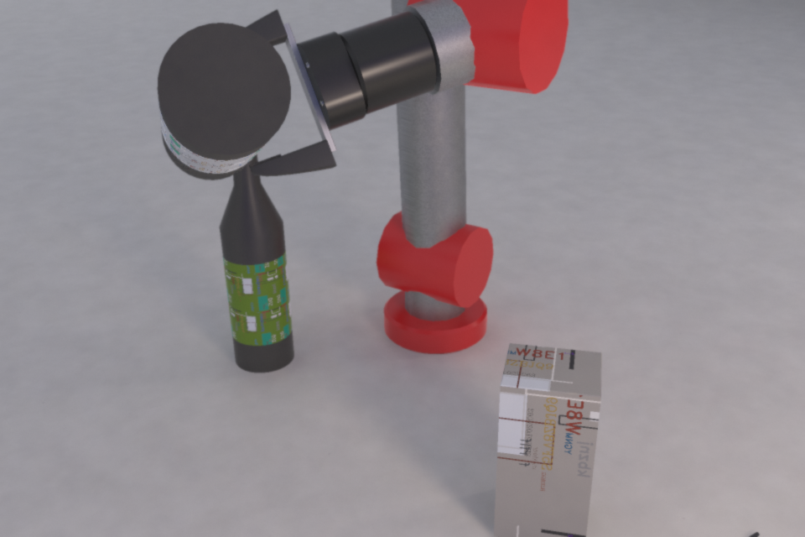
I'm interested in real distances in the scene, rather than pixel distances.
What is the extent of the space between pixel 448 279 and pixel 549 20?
371 millimetres

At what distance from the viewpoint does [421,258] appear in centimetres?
103.1

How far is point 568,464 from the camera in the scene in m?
0.719

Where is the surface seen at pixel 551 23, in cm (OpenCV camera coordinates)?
(13.5, -22.1, 74.4)

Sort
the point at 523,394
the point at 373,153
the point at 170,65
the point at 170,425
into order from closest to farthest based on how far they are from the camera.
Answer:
1. the point at 170,65
2. the point at 523,394
3. the point at 170,425
4. the point at 373,153

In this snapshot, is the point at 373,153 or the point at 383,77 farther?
the point at 373,153

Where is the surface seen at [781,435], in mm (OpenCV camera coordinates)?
(418, 183, 906)

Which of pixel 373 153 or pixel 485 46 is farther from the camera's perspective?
pixel 373 153

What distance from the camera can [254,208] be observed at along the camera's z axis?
95.4 centimetres

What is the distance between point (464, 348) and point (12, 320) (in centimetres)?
64.1

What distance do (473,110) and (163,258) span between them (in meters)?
1.069

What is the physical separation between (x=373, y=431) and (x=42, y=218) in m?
0.908

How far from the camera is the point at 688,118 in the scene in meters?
2.054

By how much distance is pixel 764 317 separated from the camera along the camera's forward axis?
114.2 cm

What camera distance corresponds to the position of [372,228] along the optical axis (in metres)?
1.449

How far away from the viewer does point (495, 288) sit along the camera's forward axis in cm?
123.5

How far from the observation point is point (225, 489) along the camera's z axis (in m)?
0.839

